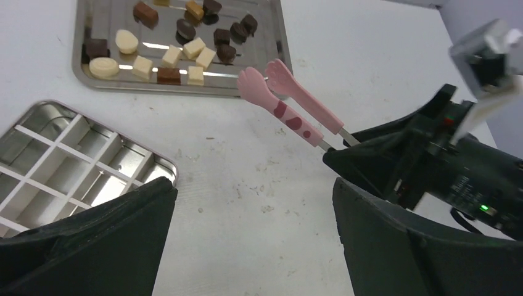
Figure out whether the chocolate seen at x=185, y=29 lies left or right of the hand. Answer: With the gripper as reference, the chocolate seen at x=185, y=29 sits to the left.
Lateral offset, tool tip to the dark chunk seen at x=168, y=75? Answer: The side-to-side move that centers the gripper on the dark chunk seen at x=168, y=75 is 139 mm left.
Fingertips to the metal tray seen at x=104, y=15, what's the distance? Answer: The Euclidean distance from the gripper fingertips to the metal tray seen at x=104, y=15 is 429 mm.
